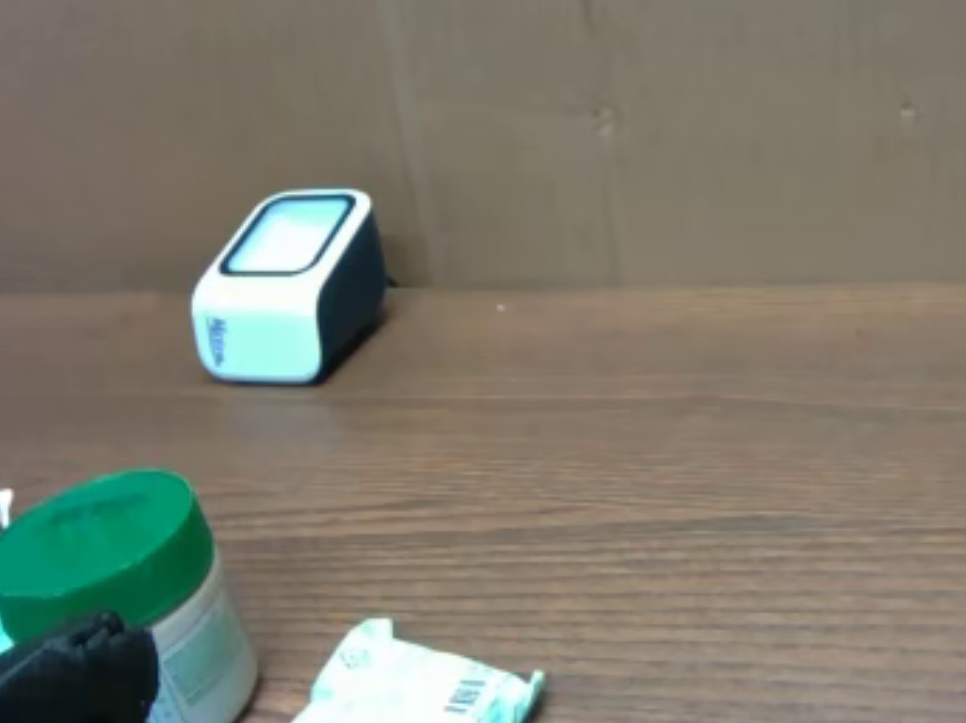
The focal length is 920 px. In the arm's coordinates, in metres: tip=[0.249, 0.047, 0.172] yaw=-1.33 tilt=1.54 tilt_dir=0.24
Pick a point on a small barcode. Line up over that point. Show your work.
Small barcode: pixel (470, 684)
Where the gripper would land: below the image
Error right in the image ≈ -0.070 m
Error up in the image ≈ 0.152 m
Image right, in the arm's axes = (cos(yaw), sin(yaw)) = (cos(-1.33), sin(-1.33)) = (0.238, -0.971)
Image up, in the arm's axes = (-sin(yaw), cos(yaw)) = (0.971, 0.238)
Move = error right × image right + error up × image up = -0.070 × (0.238, -0.971) + 0.152 × (0.971, 0.238) = (0.131, 0.104) m
Target = tip + move = (0.249, 0.047) + (0.131, 0.104) = (0.380, 0.151) m
Length of the move = √(0.131² + 0.104²) = 0.167 m
Lined up before moving (within 0.02 m)? 0.167 ≥ 0.02, so no
